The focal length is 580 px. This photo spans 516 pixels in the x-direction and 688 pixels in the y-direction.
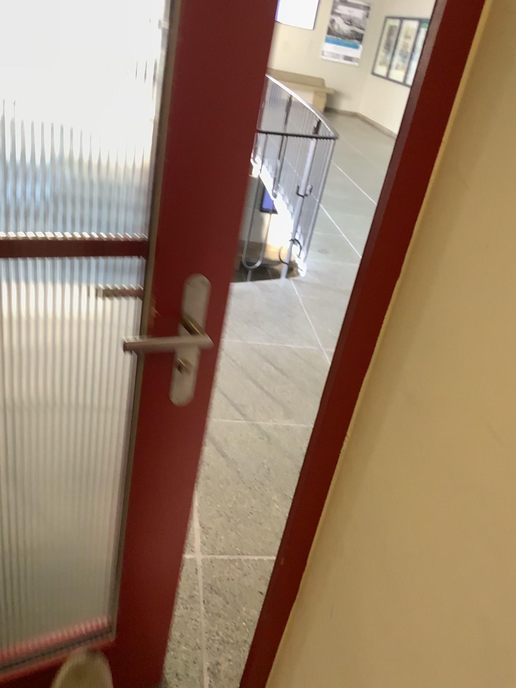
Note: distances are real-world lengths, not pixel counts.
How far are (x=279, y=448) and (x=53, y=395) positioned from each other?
992 mm

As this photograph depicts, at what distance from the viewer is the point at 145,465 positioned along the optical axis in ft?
3.30

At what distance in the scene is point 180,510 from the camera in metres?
1.07

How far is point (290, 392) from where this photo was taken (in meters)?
2.60

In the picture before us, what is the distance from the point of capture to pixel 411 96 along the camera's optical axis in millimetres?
437

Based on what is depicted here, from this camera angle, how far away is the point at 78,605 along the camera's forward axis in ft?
5.18

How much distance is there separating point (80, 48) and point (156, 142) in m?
0.14

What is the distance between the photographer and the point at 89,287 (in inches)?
50.9

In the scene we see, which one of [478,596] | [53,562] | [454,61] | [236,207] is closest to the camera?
[478,596]

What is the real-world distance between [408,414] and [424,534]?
9 cm

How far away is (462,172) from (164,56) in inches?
18.4

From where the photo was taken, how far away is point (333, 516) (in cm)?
55

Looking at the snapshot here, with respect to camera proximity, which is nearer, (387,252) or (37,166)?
(387,252)

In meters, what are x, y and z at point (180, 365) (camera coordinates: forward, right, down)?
(0.89, -0.12, 0.04)

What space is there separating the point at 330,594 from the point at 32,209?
779mm

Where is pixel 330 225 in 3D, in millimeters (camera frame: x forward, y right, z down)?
(4863, 604, -983)

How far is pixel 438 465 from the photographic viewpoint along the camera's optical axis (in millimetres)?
372

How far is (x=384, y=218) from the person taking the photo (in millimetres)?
450

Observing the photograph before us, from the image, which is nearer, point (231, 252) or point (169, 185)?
point (169, 185)

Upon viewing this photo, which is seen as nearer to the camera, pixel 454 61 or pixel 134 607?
pixel 454 61

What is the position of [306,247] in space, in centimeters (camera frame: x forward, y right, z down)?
(385, 32, -63)

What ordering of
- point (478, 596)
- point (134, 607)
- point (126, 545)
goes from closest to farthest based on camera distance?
1. point (478, 596)
2. point (126, 545)
3. point (134, 607)

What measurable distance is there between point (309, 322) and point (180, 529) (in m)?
2.26
